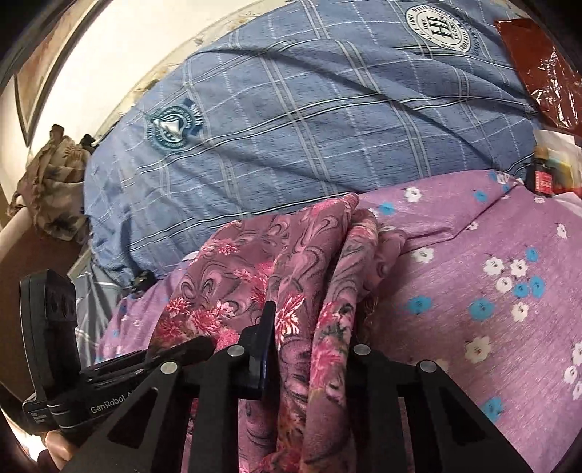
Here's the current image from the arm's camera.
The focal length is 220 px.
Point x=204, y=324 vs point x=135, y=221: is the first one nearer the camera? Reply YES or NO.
YES.

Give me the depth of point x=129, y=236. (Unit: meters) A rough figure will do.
0.47

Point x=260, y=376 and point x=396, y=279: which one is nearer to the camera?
point x=260, y=376

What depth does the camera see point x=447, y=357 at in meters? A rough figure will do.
0.14

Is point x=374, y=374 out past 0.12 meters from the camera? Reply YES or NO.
NO.

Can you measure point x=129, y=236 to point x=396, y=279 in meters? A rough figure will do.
0.60

